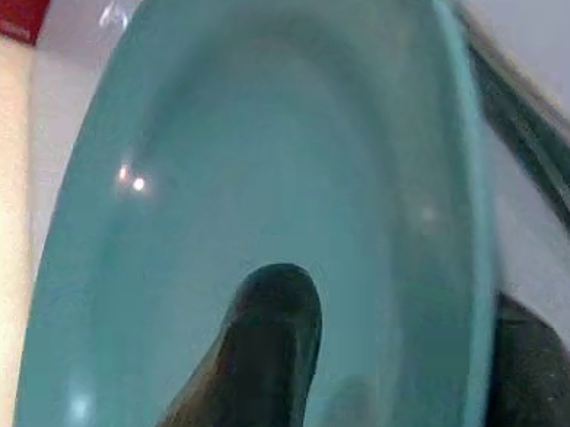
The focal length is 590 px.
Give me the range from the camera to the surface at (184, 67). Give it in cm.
19.0 cm
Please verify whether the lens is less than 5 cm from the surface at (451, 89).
no
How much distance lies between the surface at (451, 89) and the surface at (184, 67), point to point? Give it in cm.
12.5 cm
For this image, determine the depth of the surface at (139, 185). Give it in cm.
22.0 cm
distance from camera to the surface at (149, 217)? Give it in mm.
216 mm
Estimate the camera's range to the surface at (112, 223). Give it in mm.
227 mm
